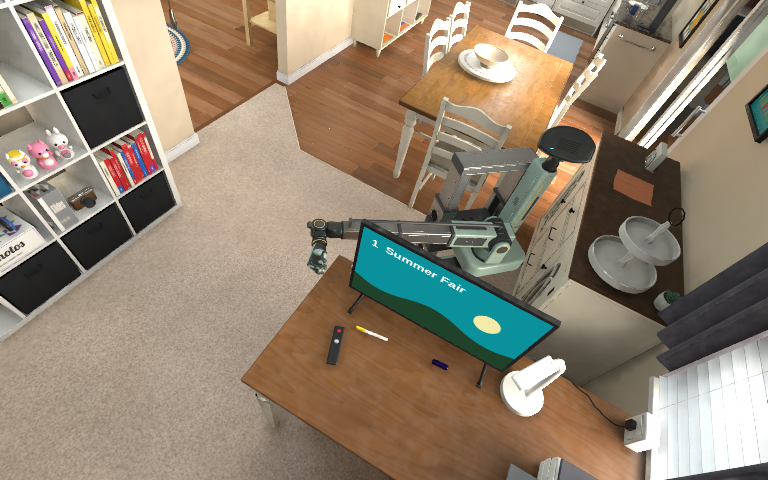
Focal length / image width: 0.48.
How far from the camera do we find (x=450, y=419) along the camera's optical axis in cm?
141.6

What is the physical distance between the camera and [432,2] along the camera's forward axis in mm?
5998

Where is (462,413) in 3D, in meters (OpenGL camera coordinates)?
(0.298, -0.658, -1.437)

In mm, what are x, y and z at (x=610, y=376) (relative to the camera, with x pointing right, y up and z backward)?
(1211, -730, -2026)

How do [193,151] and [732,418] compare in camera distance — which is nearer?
[732,418]

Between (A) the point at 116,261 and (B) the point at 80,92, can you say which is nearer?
(B) the point at 80,92

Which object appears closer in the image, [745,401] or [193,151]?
[745,401]

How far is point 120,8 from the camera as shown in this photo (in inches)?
84.58

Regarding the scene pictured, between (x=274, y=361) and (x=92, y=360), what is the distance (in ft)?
4.282

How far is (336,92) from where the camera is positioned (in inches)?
157.07

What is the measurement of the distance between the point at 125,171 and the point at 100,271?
658 mm

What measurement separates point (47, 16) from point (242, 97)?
2177 millimetres

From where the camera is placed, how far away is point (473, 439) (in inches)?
54.61

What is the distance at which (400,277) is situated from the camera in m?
1.391

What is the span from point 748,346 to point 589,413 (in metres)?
0.580

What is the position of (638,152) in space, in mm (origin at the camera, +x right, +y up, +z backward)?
(1639, 563, -2440)

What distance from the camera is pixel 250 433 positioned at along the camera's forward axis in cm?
194.9

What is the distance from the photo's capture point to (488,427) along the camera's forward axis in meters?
1.422

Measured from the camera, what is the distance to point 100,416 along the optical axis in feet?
6.174

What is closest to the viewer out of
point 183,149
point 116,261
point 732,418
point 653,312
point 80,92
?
point 732,418

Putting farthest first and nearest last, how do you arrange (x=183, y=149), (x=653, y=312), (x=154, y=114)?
(x=183, y=149) → (x=154, y=114) → (x=653, y=312)

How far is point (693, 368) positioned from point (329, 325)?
142.4 cm

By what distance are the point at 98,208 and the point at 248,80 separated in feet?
7.322
